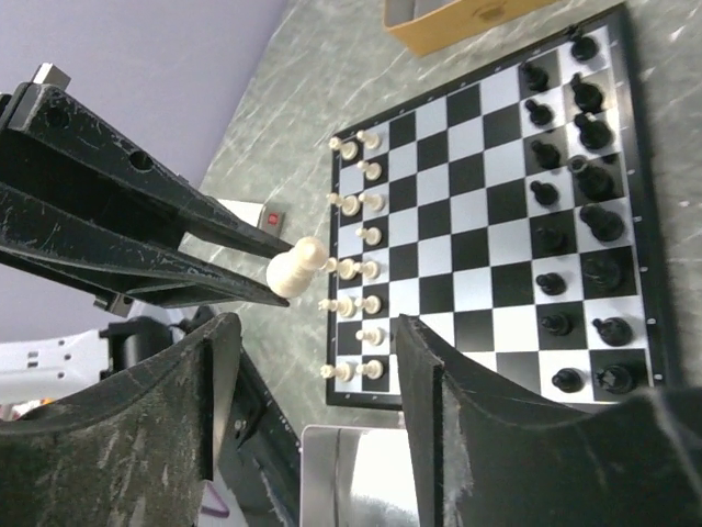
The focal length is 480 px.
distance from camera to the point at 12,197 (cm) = 16.3
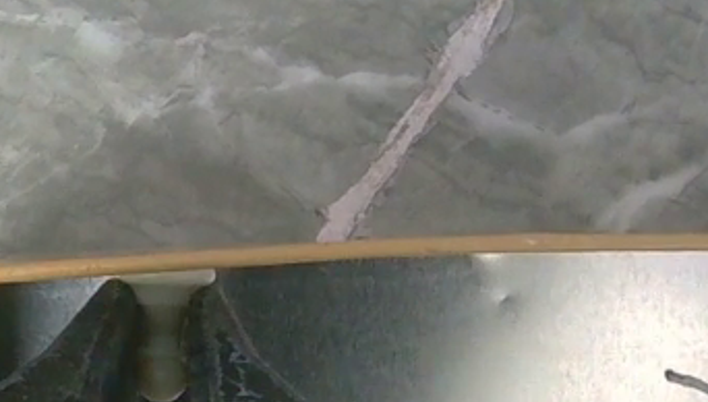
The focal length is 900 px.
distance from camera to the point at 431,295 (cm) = 16.0
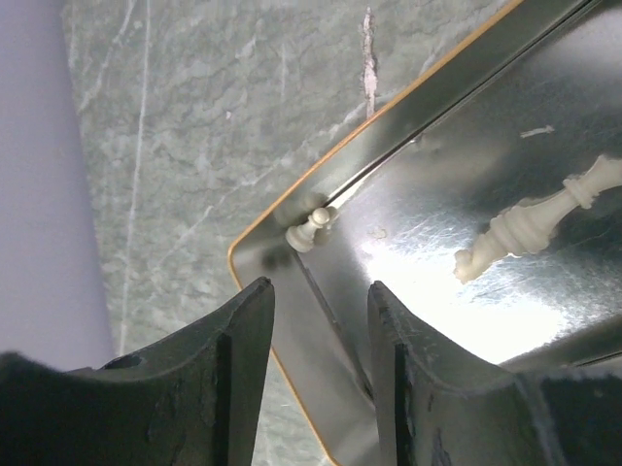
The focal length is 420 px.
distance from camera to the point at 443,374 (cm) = 6.7
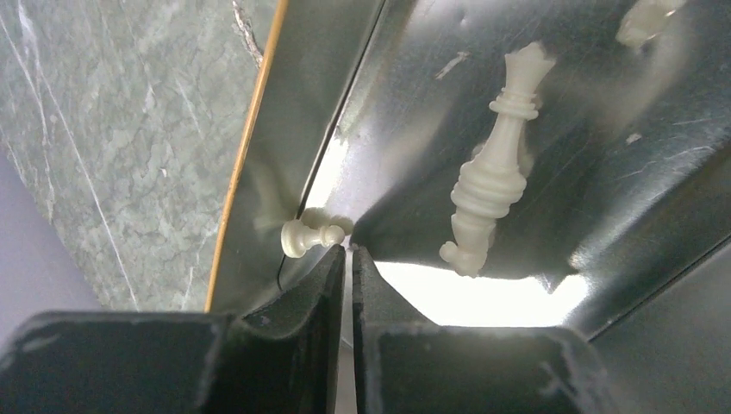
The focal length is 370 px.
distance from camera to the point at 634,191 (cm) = 10.2
